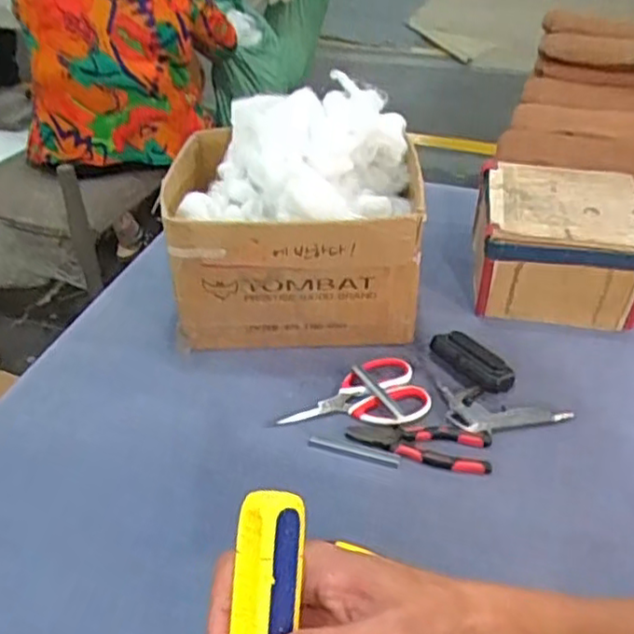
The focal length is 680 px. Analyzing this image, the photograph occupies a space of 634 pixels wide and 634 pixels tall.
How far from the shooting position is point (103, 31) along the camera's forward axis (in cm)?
171.8

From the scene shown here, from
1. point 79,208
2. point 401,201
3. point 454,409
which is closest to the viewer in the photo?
point 454,409

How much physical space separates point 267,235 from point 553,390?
383 mm

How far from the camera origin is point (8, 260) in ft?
6.97

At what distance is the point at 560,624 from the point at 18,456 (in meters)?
0.61

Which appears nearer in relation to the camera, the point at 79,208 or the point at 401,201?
the point at 401,201

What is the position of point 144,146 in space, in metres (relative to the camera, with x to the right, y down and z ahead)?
(-0.480, -0.475, 1.894)

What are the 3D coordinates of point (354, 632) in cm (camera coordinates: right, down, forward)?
(1.5, 12.9, 27.7)

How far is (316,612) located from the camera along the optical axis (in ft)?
1.05

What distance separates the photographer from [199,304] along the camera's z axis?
0.83 metres

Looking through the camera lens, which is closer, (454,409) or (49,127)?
(454,409)

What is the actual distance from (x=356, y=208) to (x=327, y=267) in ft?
0.26

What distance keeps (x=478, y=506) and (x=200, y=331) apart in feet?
1.29

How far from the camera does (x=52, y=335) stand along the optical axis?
88.61 inches

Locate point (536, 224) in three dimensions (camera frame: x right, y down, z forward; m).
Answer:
(0.283, -0.120, 0.875)

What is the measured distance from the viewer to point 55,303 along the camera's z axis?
2256 mm

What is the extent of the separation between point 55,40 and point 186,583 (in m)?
1.55

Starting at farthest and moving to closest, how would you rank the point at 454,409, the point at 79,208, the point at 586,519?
1. the point at 79,208
2. the point at 454,409
3. the point at 586,519

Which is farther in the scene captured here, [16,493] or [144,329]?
[144,329]

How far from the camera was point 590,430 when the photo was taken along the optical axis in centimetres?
76.6

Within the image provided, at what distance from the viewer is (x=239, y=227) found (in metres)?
0.75

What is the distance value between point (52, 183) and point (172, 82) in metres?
0.44

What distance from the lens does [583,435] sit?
760 mm
